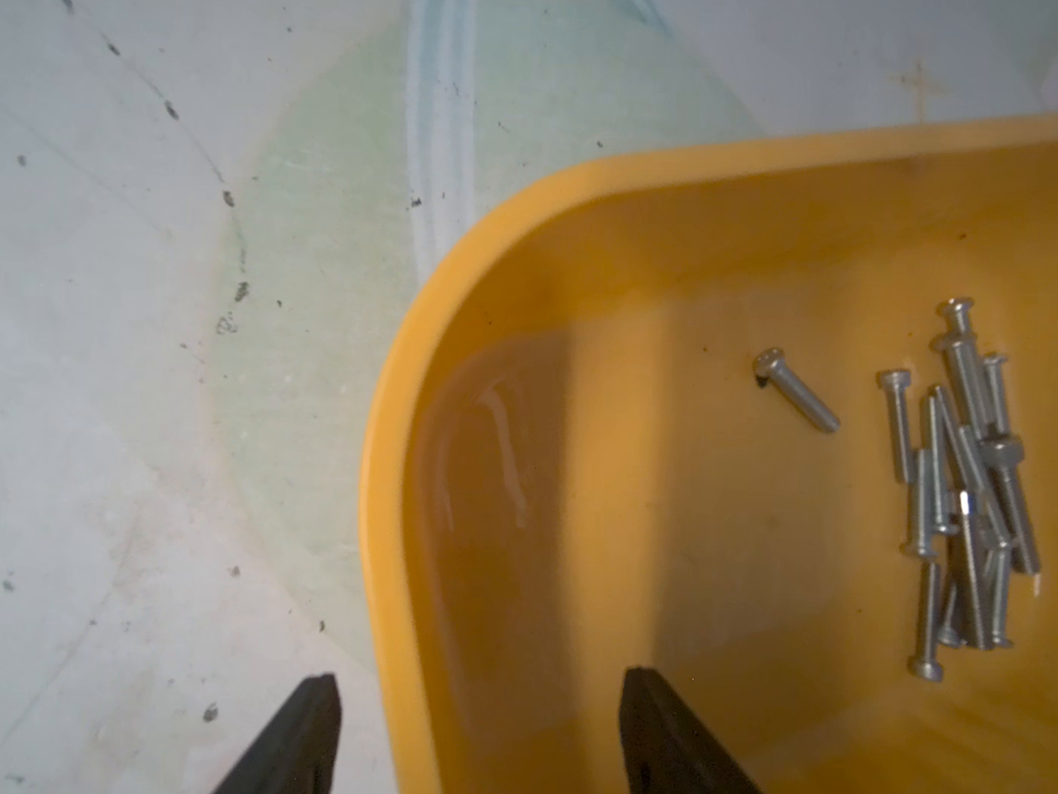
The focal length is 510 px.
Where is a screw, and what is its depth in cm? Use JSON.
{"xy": [772, 369], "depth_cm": 15.7}
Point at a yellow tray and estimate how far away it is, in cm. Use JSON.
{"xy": [612, 513], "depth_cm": 14.6}
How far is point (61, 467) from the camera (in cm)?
11.7
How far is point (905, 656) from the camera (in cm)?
17.0
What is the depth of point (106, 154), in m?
0.123
